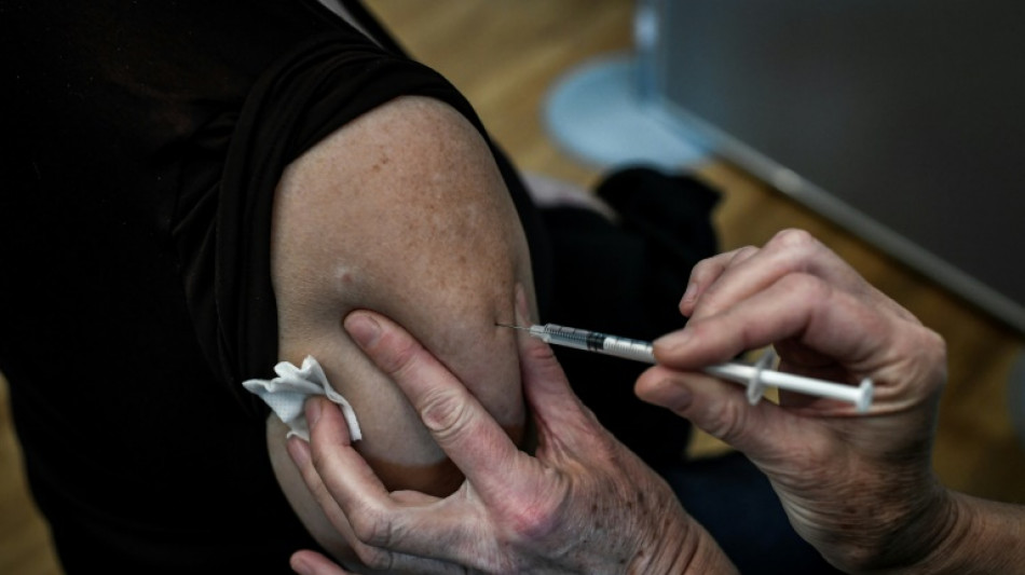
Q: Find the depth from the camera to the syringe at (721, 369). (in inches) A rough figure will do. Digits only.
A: 23
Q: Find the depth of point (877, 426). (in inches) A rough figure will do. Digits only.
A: 24
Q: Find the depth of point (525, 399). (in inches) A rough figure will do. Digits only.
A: 28
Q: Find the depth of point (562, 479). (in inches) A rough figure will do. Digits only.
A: 26
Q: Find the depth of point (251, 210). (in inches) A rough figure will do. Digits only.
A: 25
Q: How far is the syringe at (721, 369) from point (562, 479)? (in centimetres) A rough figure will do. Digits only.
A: 11
